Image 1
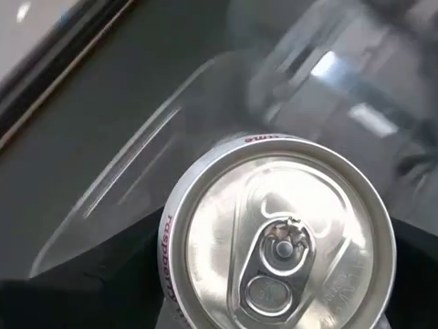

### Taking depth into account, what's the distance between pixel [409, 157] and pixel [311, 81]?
about 11.1 centimetres

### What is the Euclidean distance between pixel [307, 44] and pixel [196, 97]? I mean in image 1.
about 11.5 centimetres

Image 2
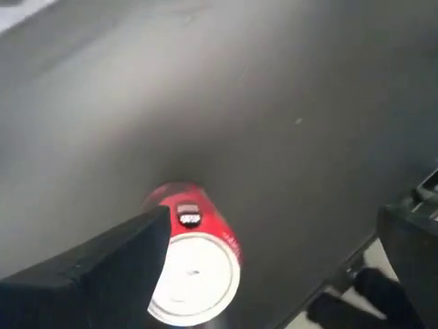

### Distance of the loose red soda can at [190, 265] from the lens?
about 15.2 centimetres

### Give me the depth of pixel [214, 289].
about 15.6 centimetres

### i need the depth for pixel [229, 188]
about 28.3 centimetres

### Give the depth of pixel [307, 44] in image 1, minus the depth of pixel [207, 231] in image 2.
10.8 centimetres

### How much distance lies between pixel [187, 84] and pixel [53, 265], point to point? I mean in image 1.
about 18.6 centimetres

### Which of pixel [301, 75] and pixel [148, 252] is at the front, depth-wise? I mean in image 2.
pixel [148, 252]

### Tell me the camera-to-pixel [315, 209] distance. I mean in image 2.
about 30.5 centimetres

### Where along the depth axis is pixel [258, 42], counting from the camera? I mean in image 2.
about 26.8 centimetres

